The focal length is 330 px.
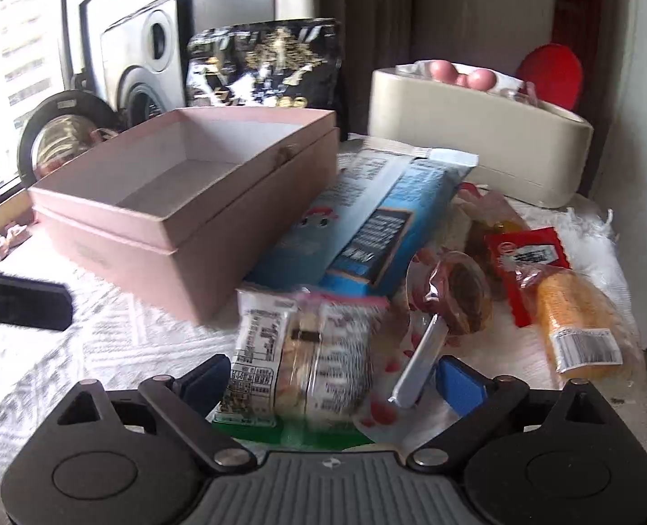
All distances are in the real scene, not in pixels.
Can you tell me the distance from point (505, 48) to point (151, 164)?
2.272ft

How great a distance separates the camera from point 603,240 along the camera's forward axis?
238 mm

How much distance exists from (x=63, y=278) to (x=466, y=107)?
379 mm

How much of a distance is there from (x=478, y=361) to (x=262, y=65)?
1.291ft

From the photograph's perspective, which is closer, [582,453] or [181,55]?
[582,453]

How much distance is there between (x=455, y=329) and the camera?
15.0 cm

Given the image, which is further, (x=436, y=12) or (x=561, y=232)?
(x=436, y=12)

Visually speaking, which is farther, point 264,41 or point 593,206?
point 264,41

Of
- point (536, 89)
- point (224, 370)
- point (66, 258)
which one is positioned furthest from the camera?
point (536, 89)

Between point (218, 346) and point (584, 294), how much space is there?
201 millimetres

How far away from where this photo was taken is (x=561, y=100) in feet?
1.362

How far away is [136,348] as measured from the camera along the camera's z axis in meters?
0.165

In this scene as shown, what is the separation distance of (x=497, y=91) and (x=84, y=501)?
37.0cm

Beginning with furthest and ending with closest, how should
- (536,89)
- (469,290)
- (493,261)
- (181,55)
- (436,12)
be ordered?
(181,55)
(436,12)
(536,89)
(493,261)
(469,290)

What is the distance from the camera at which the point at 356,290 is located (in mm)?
166

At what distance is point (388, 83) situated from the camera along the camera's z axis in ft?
0.983

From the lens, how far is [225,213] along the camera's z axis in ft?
0.573

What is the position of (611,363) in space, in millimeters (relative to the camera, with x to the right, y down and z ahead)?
(129, 43, 104)

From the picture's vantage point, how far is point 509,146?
0.270 metres

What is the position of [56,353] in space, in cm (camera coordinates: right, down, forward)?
(-16.8, 5.5, 15.7)

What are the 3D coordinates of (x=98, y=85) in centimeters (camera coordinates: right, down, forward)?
(-110.3, -88.6, 121.3)

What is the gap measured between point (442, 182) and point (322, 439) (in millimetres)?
160

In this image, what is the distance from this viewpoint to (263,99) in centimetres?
37.7
